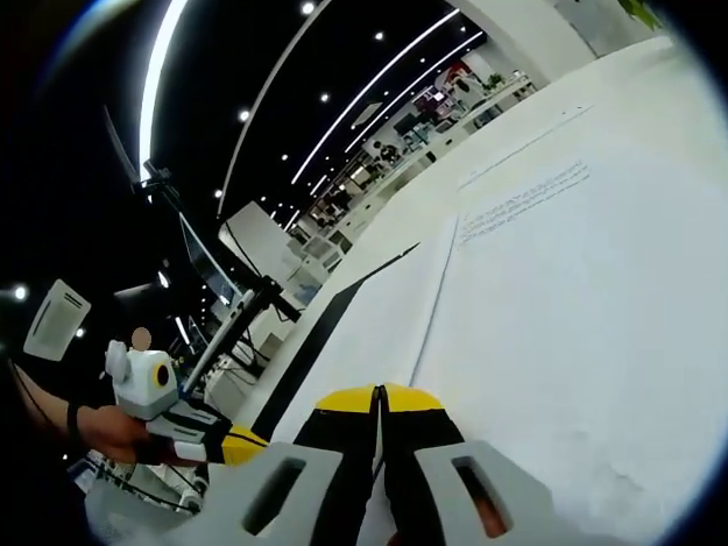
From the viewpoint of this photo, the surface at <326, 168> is 558.7 cm away.
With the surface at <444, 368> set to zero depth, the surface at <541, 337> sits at -3.5 cm.
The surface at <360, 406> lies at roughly 8.3 cm from the camera.
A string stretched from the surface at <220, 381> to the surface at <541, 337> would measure 187.9 cm.
